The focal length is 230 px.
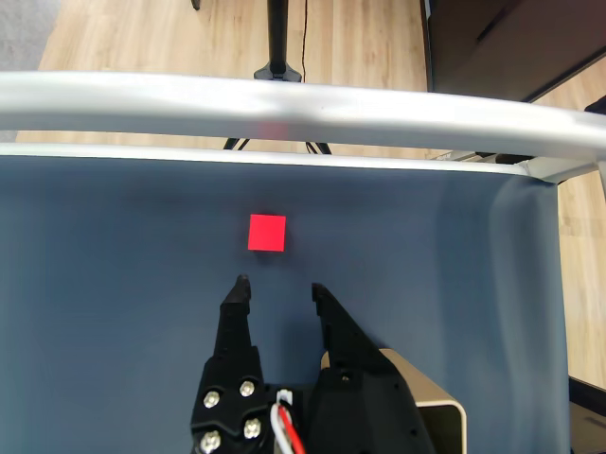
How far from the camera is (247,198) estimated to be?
0.224m

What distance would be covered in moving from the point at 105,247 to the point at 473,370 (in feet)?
1.220

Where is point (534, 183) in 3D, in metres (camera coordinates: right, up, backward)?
(0.258, 0.048, -0.249)

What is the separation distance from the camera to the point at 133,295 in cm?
21.3

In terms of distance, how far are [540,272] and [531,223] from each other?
5.3 cm

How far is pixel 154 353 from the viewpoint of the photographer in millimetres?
211

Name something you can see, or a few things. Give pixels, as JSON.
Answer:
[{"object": "container", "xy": [444, 418]}, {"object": "red cube", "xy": [266, 234]}]

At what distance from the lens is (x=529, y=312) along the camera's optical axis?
0.239 metres

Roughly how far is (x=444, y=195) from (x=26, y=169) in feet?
1.320

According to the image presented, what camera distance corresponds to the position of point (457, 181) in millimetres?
240

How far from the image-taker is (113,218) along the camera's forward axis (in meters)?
0.215

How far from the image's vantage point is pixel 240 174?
0.225m

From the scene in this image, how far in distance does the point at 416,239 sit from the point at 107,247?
11.56 inches

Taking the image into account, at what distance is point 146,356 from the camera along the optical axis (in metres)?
0.210

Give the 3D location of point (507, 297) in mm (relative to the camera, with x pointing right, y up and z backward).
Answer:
(218, -73, -238)
